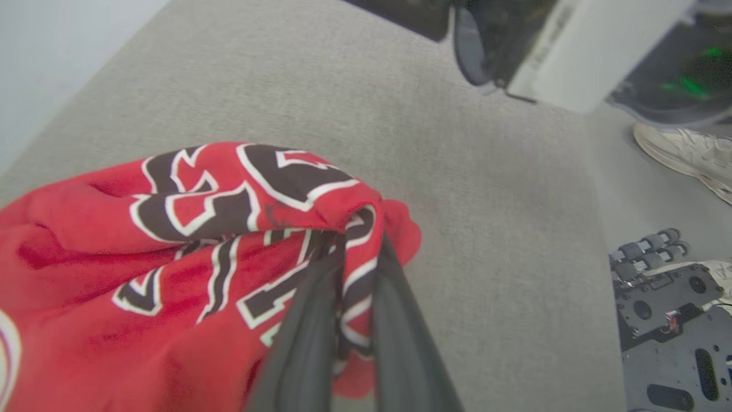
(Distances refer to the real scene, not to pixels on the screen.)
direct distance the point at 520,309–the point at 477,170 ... 3.9 inches
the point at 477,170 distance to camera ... 8.2 inches
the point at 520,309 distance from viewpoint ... 6.6 inches
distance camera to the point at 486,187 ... 8.0 inches
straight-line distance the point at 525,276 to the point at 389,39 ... 9.6 inches
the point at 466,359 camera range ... 5.9 inches
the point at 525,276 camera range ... 7.0 inches
